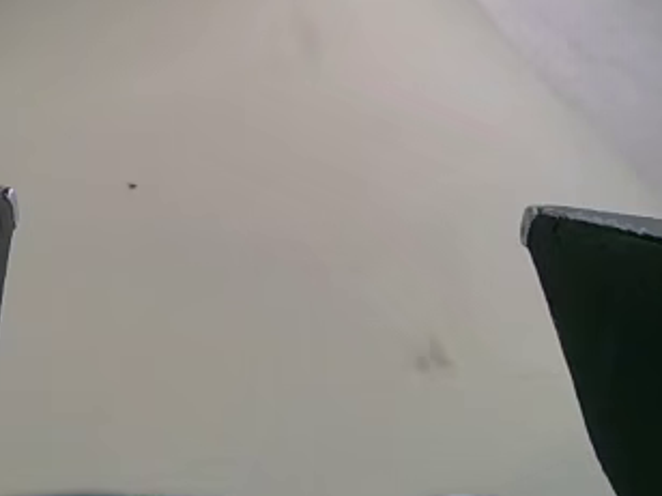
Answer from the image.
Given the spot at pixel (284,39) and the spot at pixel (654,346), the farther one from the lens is the spot at pixel (284,39).
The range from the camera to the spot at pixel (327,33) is 34 centimeters.
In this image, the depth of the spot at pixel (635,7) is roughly 39 centimeters.
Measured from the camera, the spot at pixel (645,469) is 9 centimeters away.
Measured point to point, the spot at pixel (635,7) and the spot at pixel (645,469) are 34 centimeters apart.
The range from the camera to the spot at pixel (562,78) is 35 centimeters.
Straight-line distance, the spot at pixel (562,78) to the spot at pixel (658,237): 28 centimeters.
